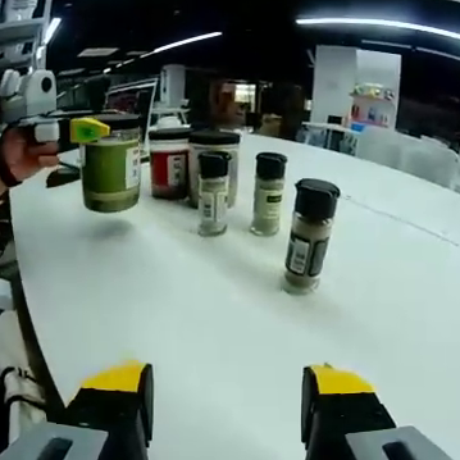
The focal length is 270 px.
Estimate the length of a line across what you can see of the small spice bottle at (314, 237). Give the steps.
Actual size ≈ 3.5 cm
Opposite edges: (290, 234), (328, 240)
Size in pixels = √((328 - 290)² + (240 - 234)²) = 38 px
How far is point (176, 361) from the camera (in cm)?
19.0
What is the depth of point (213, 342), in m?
0.21
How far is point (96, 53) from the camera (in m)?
4.19
